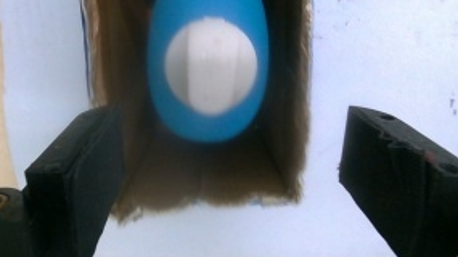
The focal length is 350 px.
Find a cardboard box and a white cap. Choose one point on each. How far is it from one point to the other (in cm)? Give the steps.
Cardboard box: pixel (243, 171), depth ≈ 19.0 cm
White cap: pixel (211, 57), depth ≈ 11.6 cm
Gap across the image ≈ 5.6 cm
Depth gap = 19.0 − 11.6 = 7.4 cm
Distance = √(gap across the image² + depth gap²) = √(5.6² + 7.4²) = 9.3 cm
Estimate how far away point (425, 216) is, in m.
0.070
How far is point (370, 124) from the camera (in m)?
0.087
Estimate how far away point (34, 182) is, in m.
0.067
